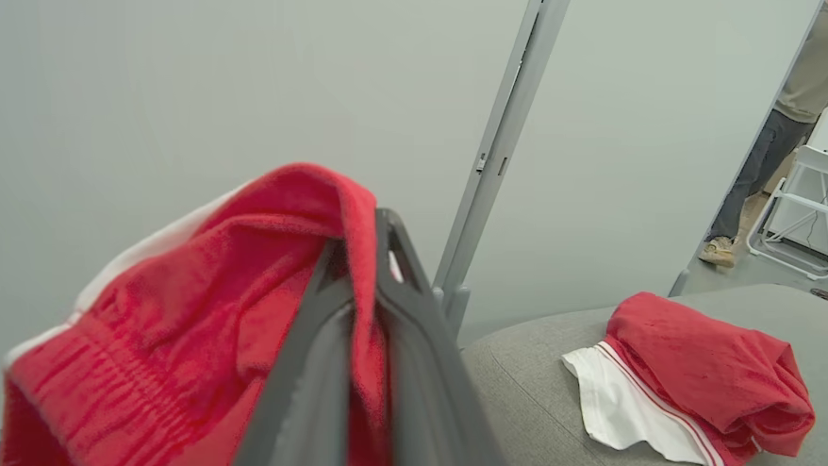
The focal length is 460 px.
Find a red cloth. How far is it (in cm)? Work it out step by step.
Pixel: (716, 367)
Endpoints: (647, 293), (799, 448)
Size in pixels = √((799 − 647)² + (448 − 293)²) = 217 px
Real size ≈ 21.7 cm
Distance from the camera = focal length × real size / size in pixels = 460 × 21.7 / 217 = 46.0 cm
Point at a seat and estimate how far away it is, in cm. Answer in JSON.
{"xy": [820, 164], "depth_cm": 270.1}
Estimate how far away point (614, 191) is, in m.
1.012
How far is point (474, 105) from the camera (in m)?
0.721
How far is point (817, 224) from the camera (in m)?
2.846
